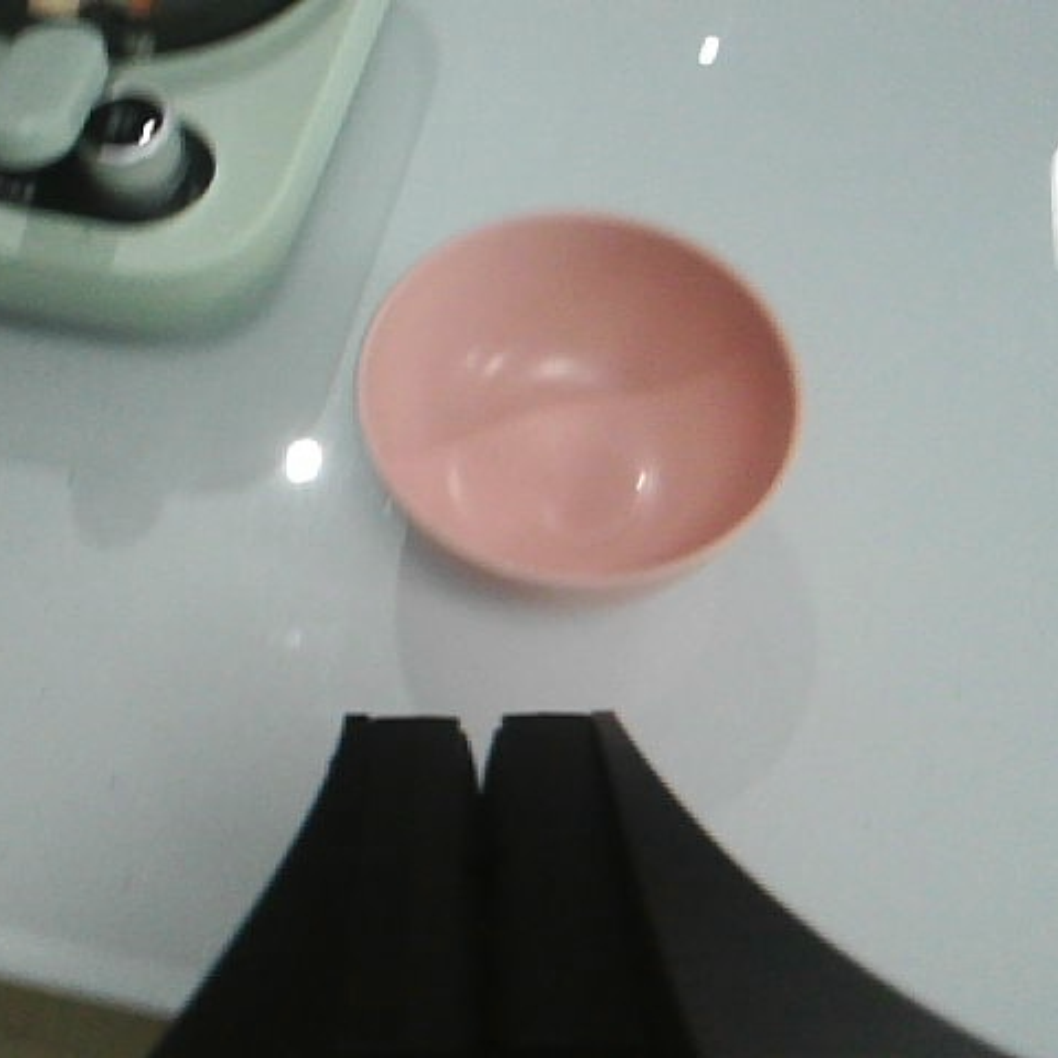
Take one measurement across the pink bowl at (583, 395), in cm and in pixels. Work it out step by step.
Physical size ≈ 13.2 cm
Opposite edges: (360, 401), (799, 401)
Size in the image = 799 - 360 = 439 px
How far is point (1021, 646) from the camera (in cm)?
35.2
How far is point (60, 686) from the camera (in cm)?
34.1
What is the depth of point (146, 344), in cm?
40.8
